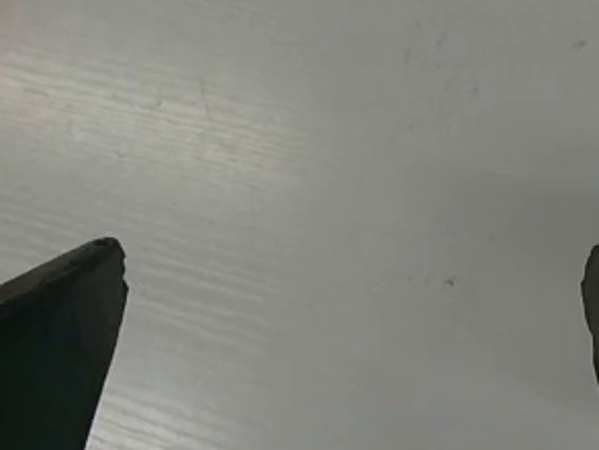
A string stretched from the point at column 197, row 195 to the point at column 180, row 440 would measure 3.4 inches.
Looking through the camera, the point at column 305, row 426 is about 11.3 inches away.
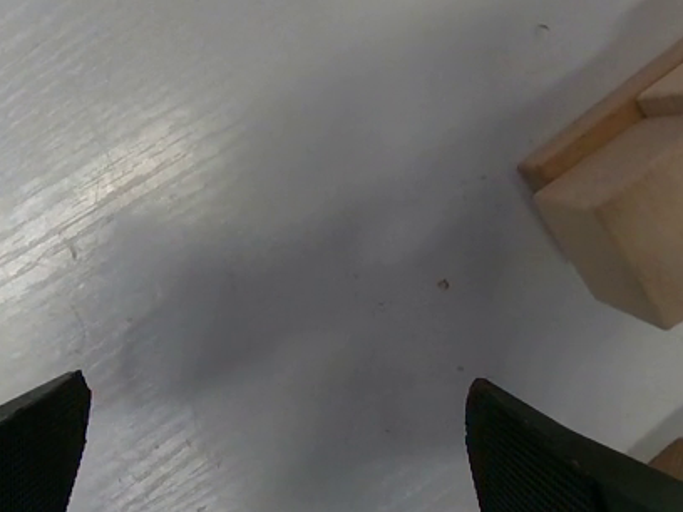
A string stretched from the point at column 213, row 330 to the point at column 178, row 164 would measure 1.6 inches.
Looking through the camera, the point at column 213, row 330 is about 6.4 inches away.
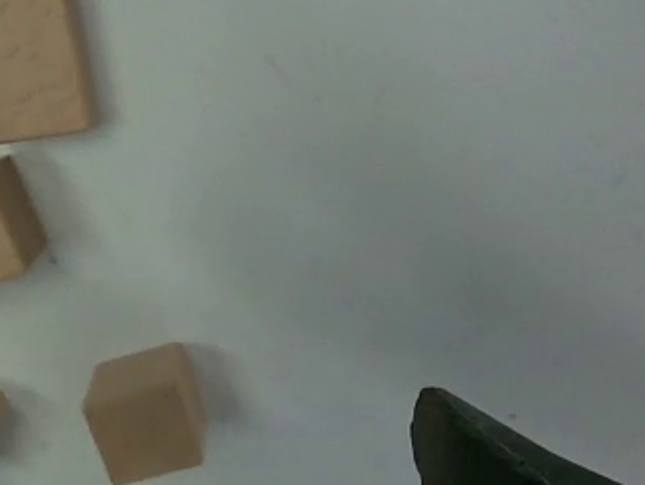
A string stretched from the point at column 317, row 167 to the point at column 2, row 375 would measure 4.9 inches.
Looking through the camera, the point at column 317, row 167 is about 9.4 inches away.
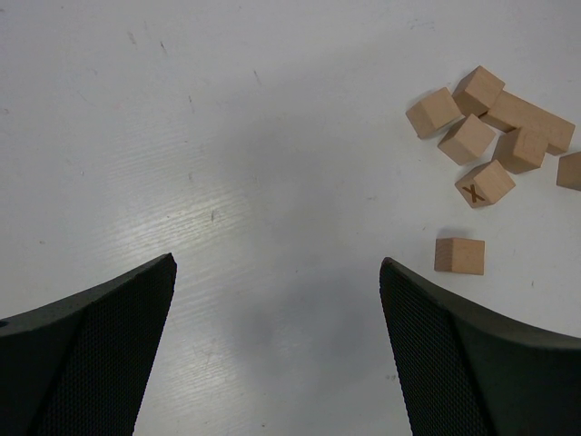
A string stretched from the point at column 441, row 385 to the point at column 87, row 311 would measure 3.5 inches.
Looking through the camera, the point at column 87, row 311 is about 3.5 inches away.
